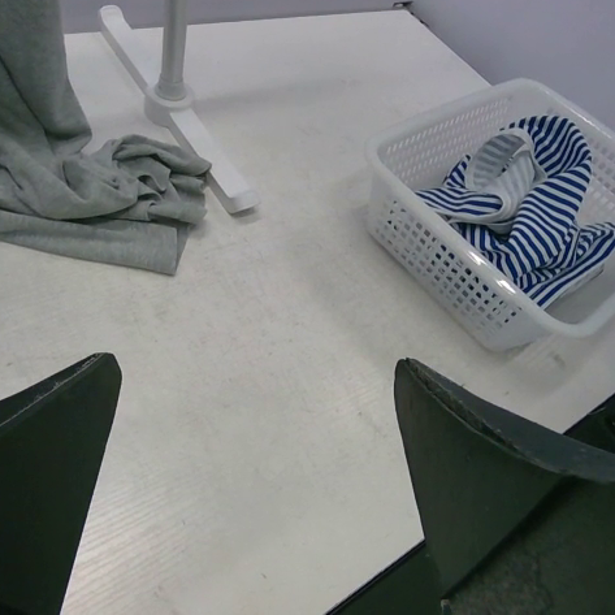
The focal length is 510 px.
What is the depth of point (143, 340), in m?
0.433
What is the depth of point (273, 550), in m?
0.365
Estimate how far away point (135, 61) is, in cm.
61.7
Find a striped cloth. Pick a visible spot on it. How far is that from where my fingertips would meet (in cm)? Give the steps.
Where the fingertips would meet: at (254, 367), depth ≈ 14.9 cm
Striped cloth: at (512, 195), depth ≈ 49.3 cm
Forward = object depth - fingertip depth = 49.3 - 14.9 = 34.4 cm
Right of the fingertips ≈ 23.9 cm
Down from the fingertips ≈ -12.7 cm
Total distance = √(forward² + right² + down²) = √(34.4² + 23.9² + (-12.7)²) = 43.8 cm
